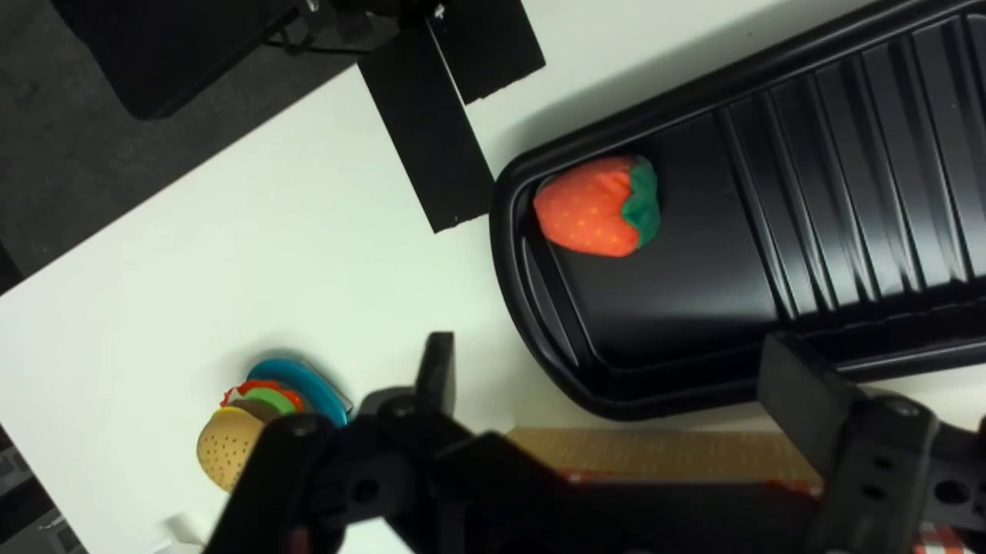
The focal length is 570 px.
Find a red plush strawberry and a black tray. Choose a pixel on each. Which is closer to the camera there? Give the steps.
Red plush strawberry: at (597, 207), depth: about 24.7 cm
Black tray: at (678, 300), depth: about 29.9 cm
Compare the depths: 24.7 < 29.9
Closer to the camera: red plush strawberry
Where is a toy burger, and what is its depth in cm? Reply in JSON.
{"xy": [232, 446], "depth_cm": 38.2}
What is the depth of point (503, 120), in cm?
30.3
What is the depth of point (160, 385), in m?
0.50
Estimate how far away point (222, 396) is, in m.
0.47
